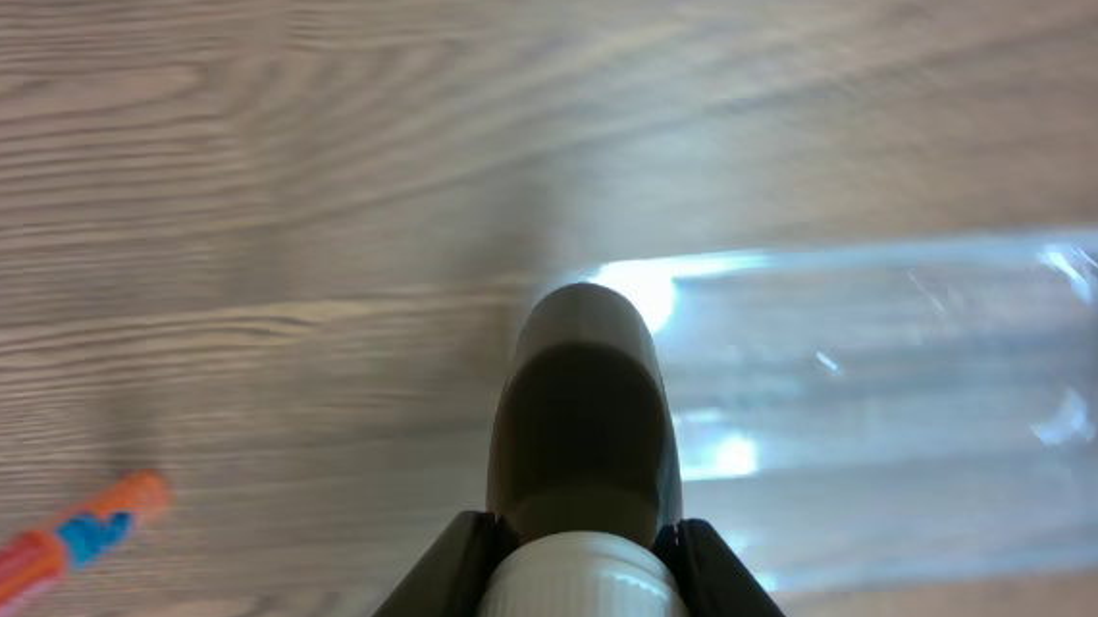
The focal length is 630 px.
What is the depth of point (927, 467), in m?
0.349
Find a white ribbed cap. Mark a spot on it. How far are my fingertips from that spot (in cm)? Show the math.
Where the fingertips would meet: at (574, 545), depth ≈ 9.5 cm
White ribbed cap: at (580, 604), depth ≈ 6.9 cm
Ahead = object depth - fingertip depth = 6.9 - 9.5 = -2.6 cm
Right of the fingertips ≈ 0.1 cm
Down from the fingertips ≈ -0.3 cm
Straight-line distance = √(ahead² + right² + down²) = √((-2.6)² + 0.1² + (-0.3)²) = 2.6 cm
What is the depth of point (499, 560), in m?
0.085
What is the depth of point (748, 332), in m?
0.335
